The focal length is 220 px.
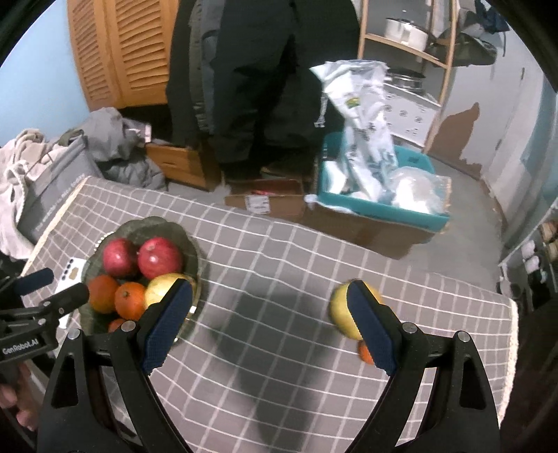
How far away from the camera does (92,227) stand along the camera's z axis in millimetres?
375

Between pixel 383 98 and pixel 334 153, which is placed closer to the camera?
pixel 383 98

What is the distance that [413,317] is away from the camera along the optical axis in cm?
26.4

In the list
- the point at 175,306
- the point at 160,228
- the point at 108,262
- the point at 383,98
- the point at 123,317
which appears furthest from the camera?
the point at 383,98

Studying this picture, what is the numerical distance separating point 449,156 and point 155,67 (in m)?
1.86

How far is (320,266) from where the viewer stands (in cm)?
31.5

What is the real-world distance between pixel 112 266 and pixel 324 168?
47.6 centimetres

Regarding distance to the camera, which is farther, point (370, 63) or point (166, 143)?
point (166, 143)

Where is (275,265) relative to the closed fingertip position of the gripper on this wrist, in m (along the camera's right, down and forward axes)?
(0.007, 0.021, 0.177)

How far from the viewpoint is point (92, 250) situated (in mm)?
345

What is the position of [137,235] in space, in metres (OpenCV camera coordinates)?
(-0.249, 0.019, 0.350)

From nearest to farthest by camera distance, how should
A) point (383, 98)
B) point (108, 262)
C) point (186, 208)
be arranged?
point (108, 262) < point (186, 208) < point (383, 98)

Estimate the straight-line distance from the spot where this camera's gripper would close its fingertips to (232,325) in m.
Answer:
0.16

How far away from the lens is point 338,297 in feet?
0.83

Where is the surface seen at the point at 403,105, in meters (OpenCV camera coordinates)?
(0.400, -0.361, 0.478)

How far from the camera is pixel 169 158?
2.724 feet

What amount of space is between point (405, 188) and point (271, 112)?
1.334 feet

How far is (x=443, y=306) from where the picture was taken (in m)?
0.26

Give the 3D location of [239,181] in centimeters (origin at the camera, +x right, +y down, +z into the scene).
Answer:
(-11.4, -16.7, 79.1)

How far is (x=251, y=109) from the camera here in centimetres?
47.6

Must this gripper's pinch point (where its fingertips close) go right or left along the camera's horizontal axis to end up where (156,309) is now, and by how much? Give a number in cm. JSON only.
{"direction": "left", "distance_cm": 5.0}

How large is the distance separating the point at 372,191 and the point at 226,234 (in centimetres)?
35.5

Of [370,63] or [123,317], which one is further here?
[370,63]

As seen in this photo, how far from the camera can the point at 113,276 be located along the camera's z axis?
27.3cm

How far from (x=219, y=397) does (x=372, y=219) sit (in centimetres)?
45.0

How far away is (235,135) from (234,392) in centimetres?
52.9

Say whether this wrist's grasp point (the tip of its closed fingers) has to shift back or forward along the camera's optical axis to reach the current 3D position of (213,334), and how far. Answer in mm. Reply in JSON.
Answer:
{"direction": "forward", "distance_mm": 114}
